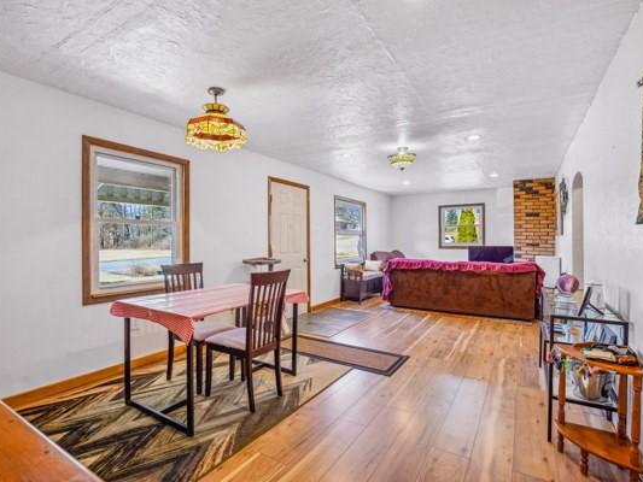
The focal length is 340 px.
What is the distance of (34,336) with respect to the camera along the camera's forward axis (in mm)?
2491

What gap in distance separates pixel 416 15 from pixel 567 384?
2479mm

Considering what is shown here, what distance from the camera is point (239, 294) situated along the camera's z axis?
2706 millimetres

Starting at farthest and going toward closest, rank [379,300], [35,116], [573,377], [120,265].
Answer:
[379,300], [120,265], [35,116], [573,377]

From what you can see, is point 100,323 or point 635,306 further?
point 100,323

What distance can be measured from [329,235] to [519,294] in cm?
310

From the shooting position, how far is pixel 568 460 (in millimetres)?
1833

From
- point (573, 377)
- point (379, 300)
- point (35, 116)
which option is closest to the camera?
point (573, 377)

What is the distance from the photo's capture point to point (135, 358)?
3.15m

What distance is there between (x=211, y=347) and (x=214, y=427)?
1.72 ft

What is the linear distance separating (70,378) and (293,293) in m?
1.91

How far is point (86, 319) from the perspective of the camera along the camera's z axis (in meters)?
2.79

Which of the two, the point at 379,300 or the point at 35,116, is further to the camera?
the point at 379,300

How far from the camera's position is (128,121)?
10.2 ft

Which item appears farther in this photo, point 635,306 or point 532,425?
point 532,425

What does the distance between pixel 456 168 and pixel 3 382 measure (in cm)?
594

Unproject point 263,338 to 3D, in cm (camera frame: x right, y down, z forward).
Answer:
(-42, 71, 244)

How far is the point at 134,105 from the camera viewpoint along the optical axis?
2937 millimetres

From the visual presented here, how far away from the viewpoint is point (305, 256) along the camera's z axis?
5511 millimetres

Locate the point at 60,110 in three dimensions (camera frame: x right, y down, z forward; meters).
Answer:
(-2.09, -1.05, 2.66)

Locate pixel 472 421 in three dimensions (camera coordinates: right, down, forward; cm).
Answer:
(98, 118, 223)

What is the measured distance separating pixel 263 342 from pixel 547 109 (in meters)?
3.19

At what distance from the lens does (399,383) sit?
2.79 m
